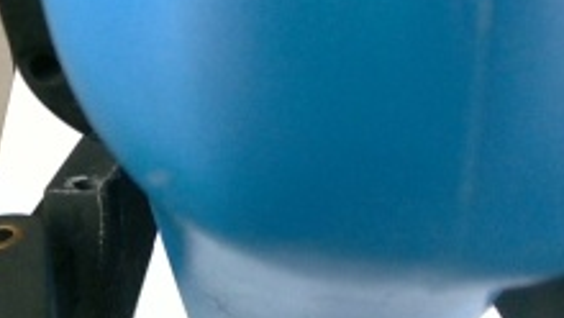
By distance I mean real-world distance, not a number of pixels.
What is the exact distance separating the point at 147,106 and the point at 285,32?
13 mm

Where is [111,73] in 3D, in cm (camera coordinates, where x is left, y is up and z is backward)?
(1.4, 0.7, -4.5)

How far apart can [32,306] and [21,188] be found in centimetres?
23.8

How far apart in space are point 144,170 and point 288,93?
15 mm

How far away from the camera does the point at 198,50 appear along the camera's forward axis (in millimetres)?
42

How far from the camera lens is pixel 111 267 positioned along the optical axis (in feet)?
0.26

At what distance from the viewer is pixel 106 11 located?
0.04 metres

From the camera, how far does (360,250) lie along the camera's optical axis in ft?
0.17

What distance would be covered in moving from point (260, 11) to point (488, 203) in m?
0.03

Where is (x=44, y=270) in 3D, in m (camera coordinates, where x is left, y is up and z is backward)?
(0.028, -0.013, -0.065)

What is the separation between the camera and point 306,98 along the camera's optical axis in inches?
1.69

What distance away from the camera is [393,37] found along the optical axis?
0.04 meters

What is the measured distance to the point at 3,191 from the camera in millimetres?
274

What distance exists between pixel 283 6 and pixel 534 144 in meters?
0.02

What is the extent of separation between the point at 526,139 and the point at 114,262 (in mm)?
56

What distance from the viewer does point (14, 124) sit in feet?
0.96

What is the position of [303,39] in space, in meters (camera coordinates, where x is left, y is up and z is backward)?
(-0.002, 0.009, -0.041)

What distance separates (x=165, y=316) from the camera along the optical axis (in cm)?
24.5
